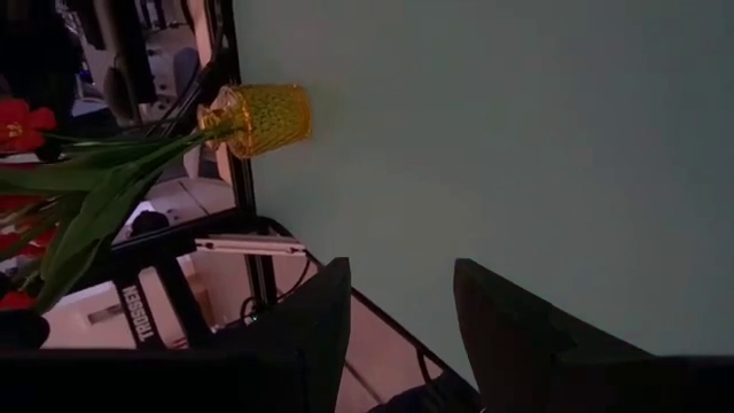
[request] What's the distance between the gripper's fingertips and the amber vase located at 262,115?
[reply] 28.5 centimeters.
